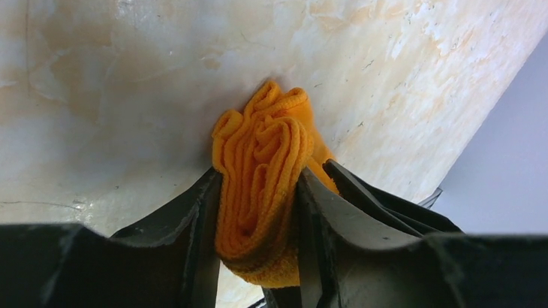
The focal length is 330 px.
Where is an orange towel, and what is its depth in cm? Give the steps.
Position in the image: (269, 143)
Opposite edges: (271, 81), (279, 287)
Size in the image = sqrt((279 - 271)^2 + (287 - 81)^2) = 206 px
Real size ≈ 8.4 cm
Distance from the camera = focal length * real size / size in the image = 330 * 8.4 / 206 = 13.5 cm
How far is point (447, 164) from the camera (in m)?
0.612
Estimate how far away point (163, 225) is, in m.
0.077
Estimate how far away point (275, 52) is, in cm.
13.4
